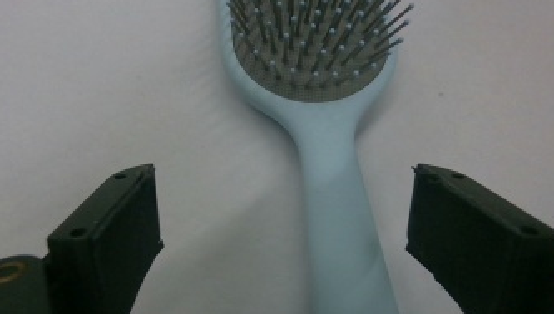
### From where this photo was taken, how far away is the brush handle at x=335, y=236? (Unit: mm)
122

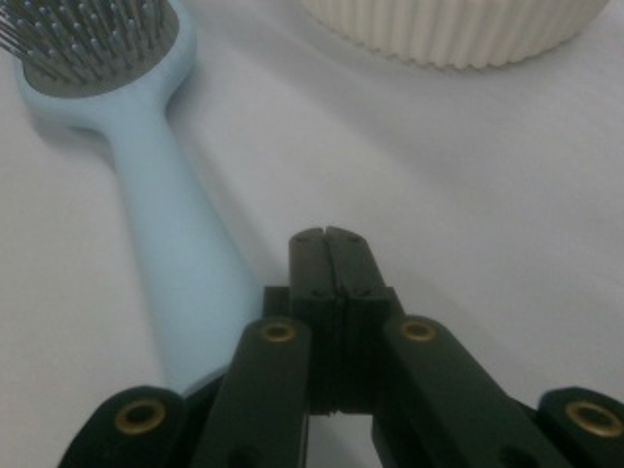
### From where this photo was taken, how far away is the handle at x=176, y=242? (Unit: mm)
98

